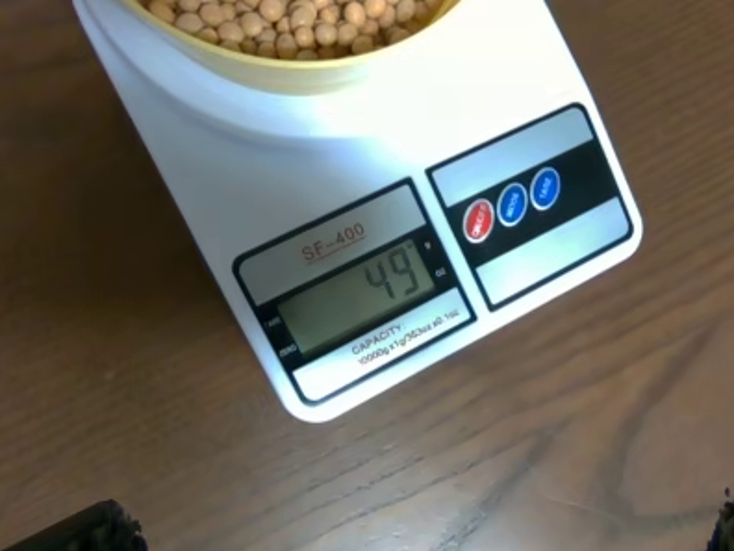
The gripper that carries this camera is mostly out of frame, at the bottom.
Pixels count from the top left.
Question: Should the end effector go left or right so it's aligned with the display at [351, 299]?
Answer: left

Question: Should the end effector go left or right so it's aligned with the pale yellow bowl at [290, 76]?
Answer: left

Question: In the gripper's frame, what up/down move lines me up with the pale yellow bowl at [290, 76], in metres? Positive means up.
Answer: 0.063

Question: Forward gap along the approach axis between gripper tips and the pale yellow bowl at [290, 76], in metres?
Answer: 0.108

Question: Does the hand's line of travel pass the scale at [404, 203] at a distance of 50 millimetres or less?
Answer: yes

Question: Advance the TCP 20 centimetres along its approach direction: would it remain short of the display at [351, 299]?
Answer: no

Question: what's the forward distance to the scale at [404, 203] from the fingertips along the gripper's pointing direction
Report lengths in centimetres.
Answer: 13.5

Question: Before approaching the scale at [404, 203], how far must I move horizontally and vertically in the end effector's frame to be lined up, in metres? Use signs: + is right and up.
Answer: [-0.009, 0.022]

